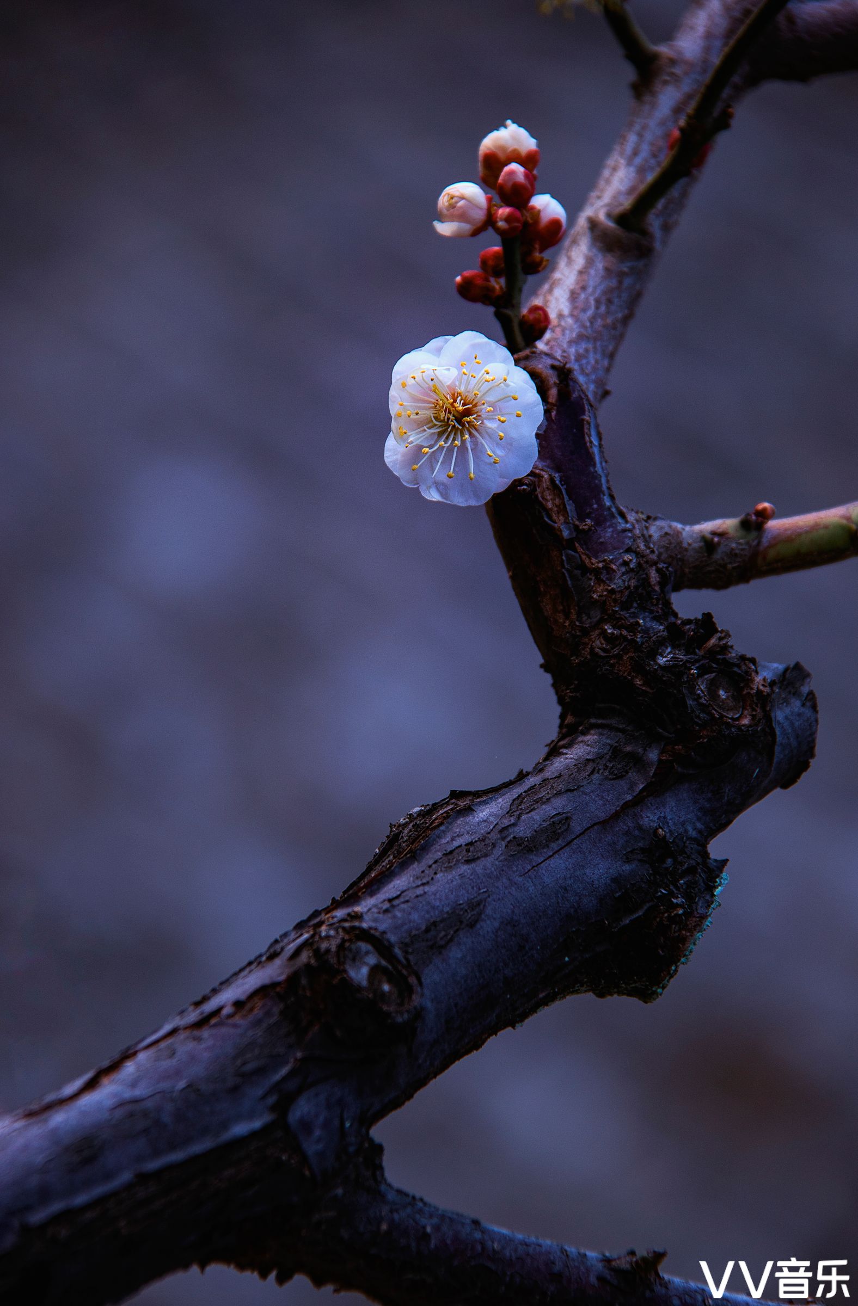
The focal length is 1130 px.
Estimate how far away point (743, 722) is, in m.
0.161
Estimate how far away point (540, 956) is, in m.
0.140
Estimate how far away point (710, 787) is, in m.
0.160
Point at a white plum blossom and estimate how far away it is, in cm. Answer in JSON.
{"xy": [461, 419], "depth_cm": 16.7}
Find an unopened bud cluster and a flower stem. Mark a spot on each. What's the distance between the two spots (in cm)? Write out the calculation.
Unopened bud cluster: at (508, 222), depth ≈ 17.7 cm
Flower stem: at (512, 295), depth ≈ 17.9 cm
Difference in the image plane ≈ 1.1 cm
Depth difference = 17.9 - 17.7 = 0.2 cm
Distance = √(difference in the image plane² + depth difference²) = √(1.1² + 0.2²) = 1.1 cm
